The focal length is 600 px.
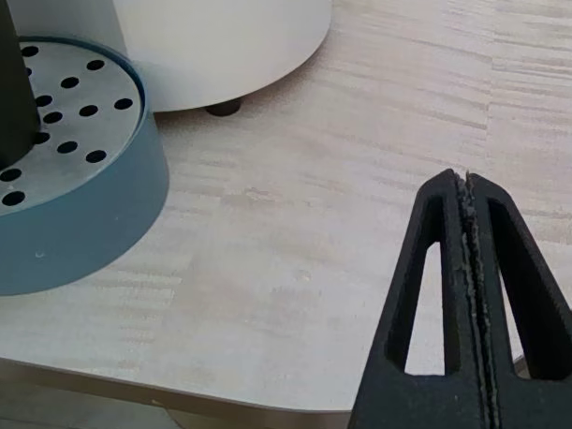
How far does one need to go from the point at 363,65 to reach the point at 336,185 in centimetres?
10.7

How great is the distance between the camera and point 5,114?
25.8 cm

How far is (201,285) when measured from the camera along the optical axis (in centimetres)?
28.3

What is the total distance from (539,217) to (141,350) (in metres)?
0.198

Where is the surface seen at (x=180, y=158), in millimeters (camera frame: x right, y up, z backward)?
(-54, 29, -337)

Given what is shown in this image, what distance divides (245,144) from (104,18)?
0.090 m

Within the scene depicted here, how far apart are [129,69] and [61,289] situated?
10.5 cm

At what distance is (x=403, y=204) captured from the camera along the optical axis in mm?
305

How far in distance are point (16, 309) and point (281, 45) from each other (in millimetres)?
184

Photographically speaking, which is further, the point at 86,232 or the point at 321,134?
the point at 321,134

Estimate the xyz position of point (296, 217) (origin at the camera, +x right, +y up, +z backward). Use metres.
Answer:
(0.006, -0.002, -0.305)

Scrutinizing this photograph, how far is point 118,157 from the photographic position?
10.62 inches

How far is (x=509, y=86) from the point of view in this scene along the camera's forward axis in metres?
0.364

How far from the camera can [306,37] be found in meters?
0.358

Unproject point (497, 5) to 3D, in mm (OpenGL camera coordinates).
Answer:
(155, 155, -426)

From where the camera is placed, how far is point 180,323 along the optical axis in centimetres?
27.2

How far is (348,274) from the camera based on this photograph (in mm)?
281

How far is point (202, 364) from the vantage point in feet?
0.847

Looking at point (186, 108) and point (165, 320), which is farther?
point (186, 108)

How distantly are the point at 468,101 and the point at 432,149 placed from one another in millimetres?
51
